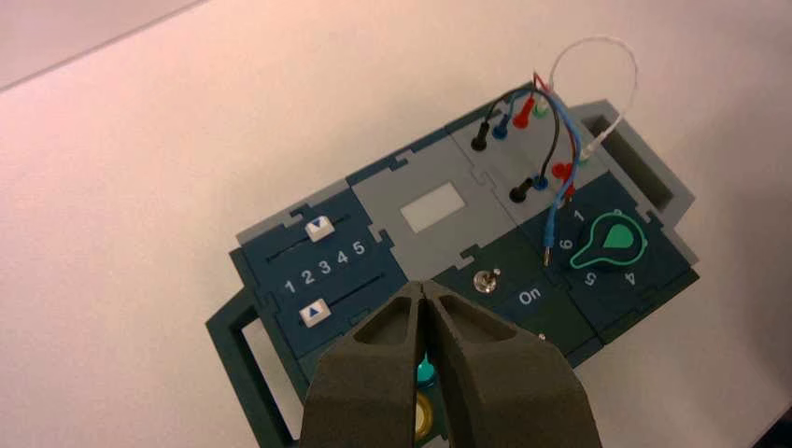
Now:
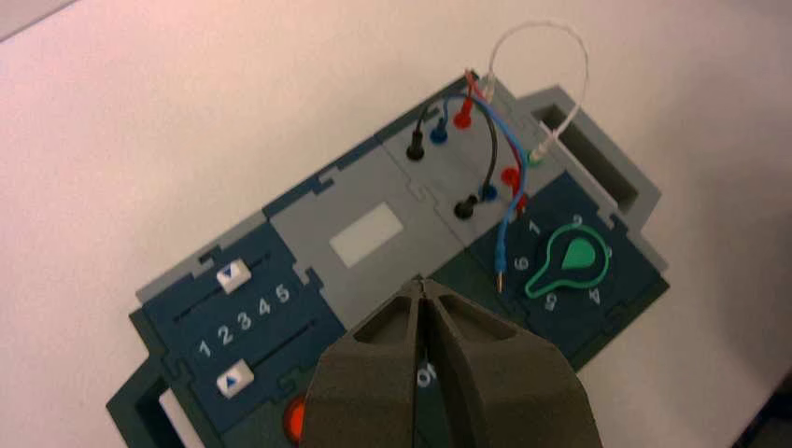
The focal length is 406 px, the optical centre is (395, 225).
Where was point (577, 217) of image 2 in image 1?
[617, 210]
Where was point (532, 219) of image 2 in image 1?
[577, 209]
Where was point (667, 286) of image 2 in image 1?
[697, 277]
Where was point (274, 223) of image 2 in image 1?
[355, 190]
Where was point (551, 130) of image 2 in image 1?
[596, 139]
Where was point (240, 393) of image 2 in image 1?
[318, 324]
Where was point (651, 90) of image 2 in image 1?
[688, 118]
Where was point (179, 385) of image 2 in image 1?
[267, 315]
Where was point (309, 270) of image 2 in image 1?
[382, 231]
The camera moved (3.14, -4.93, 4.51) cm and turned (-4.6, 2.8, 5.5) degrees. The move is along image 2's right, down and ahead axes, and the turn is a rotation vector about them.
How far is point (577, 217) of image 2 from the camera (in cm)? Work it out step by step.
In image 1: (617, 210)
Lens distortion: small
With the camera's turn undone = (617, 210) rotated by (4.6, -2.8, -5.5) degrees = (590, 158)
Parallax in y = 158 - 217 = -59 px
Pixels from centre = 158 - 225 = -67 px
Depth = (focal length * move down - pixels from centre * move ahead) / parallax = (406 * (-4.93) - (-67) * 4.51) / (-59) = (-2001.58 - (-302.17)) / (-59) = -1699.41 / (-59) = 28.8 cm
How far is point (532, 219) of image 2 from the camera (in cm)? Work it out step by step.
In image 1: (577, 209)
Lens distortion: small
With the camera's turn undone = (577, 209) rotated by (4.6, -2.8, -5.5) degrees = (551, 161)
Parallax in y = 161 - 219 = -58 px
Pixels from centre = 161 - 225 = -64 px
Depth = (focal length * move down - pixels from centre * move ahead) / parallax = (406 * (-4.93) - (-64) * 4.51) / (-58) = (-2001.58 - (-288.64)) / (-58) = -1712.94 / (-58) = 29.5 cm
